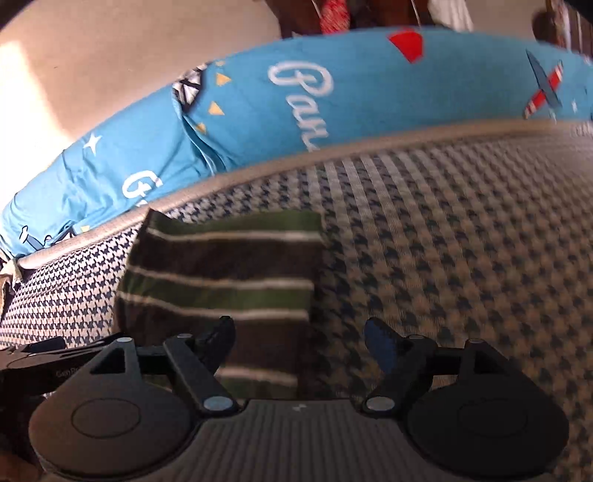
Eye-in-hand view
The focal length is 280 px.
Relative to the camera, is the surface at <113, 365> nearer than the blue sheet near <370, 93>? Yes
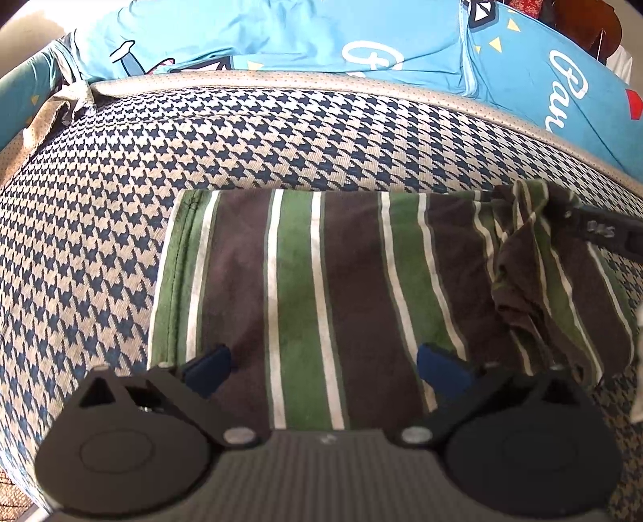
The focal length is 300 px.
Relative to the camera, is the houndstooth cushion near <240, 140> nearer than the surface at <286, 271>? No
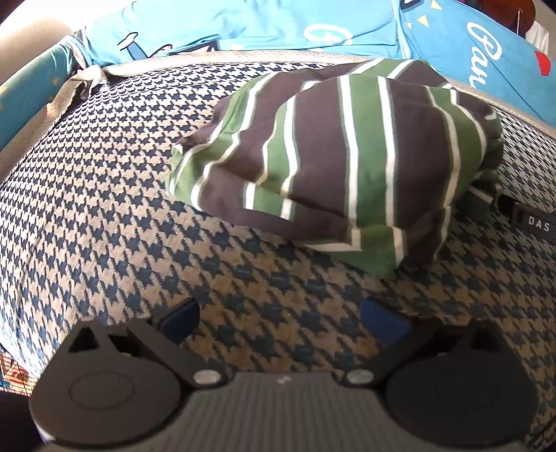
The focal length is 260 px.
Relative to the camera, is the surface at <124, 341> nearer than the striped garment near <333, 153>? Yes
